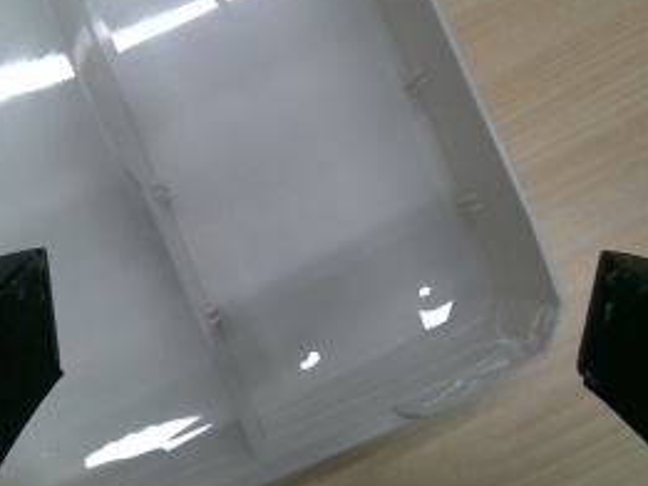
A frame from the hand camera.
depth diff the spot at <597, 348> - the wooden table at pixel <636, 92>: -8.3 centimeters
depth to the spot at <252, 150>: 16.1 centimeters
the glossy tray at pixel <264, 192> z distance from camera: 16.1 centimeters
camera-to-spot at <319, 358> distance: 16.2 centimeters
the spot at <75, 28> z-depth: 15.7 centimeters
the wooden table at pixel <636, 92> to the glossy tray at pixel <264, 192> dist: 11.8 centimeters
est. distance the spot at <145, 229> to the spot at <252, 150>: 4.0 centimeters
